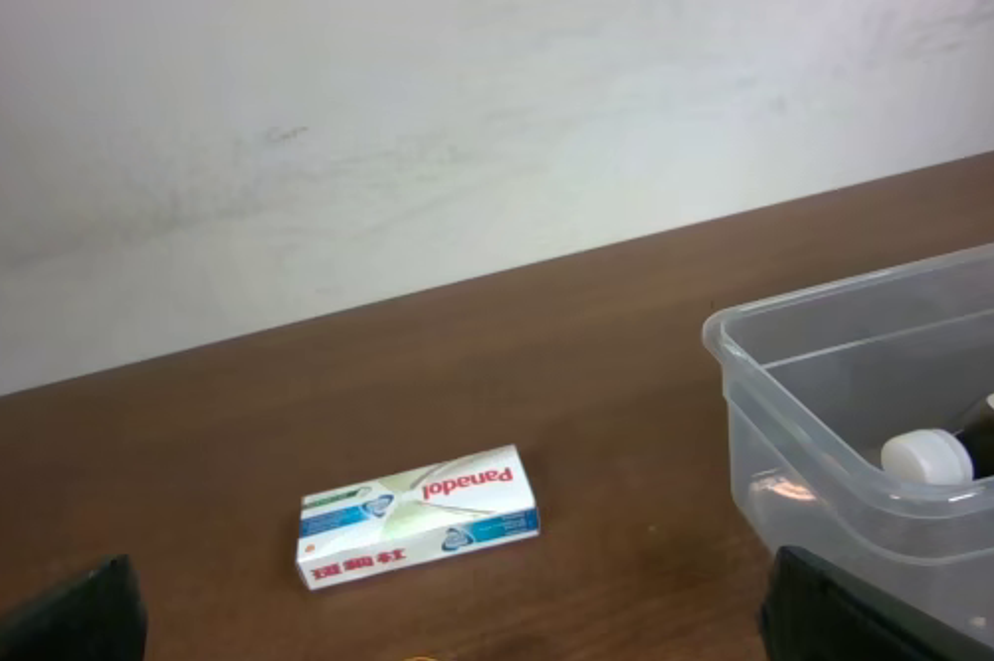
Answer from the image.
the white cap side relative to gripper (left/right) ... right
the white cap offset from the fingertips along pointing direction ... 6.4 inches
